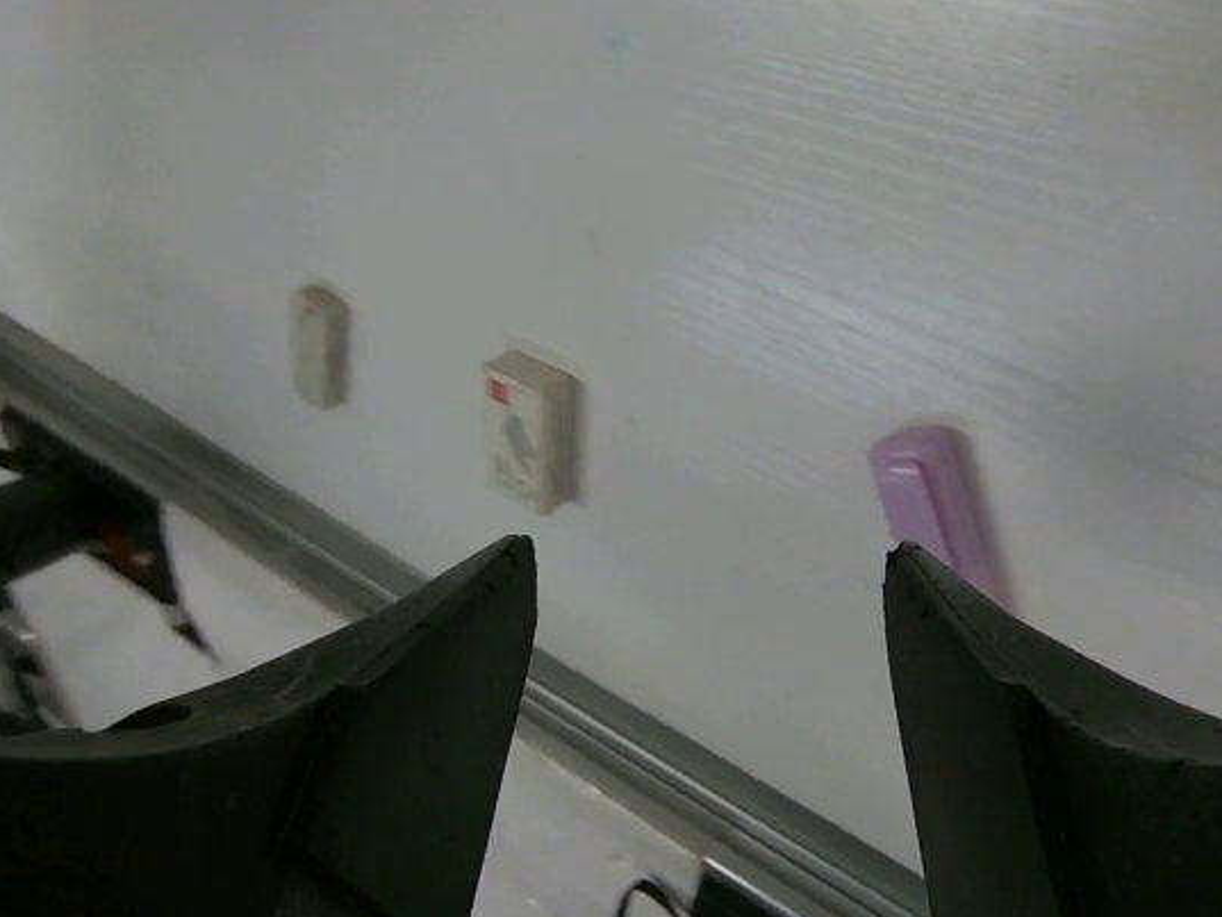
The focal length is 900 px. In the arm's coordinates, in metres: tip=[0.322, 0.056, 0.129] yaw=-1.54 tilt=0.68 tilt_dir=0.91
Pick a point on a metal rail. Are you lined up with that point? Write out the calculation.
Metal rail: at (840, 888)
Where the gripper would land, going straight down: (950, 354)
Offset right in the picture ≈ -0.023 m
Offset up in the picture ≈ -0.236 m
Picture right, in the arm's axes = (cos(yaw), sin(yaw)) = (cos(-1.54), sin(-1.54)) = (0.031, -1.000)
Picture up, in the arm's axes = (-sin(yaw), cos(yaw)) = (1.000, 0.031)
Move = offset right × picture right + offset up × picture up = -0.023 × (0.031, -1.000) + (-0.236) × (1.000, 0.031) = (-0.237, 0.016) m
Goal = tip + move = (0.322, 0.056) + (-0.237, 0.016) = (0.085, 0.072) m
Distance to move = √((-0.237)² + 0.016²) = 0.238 m
Lined up (within 0.02 m)? 0.238 ≥ 0.02, so no
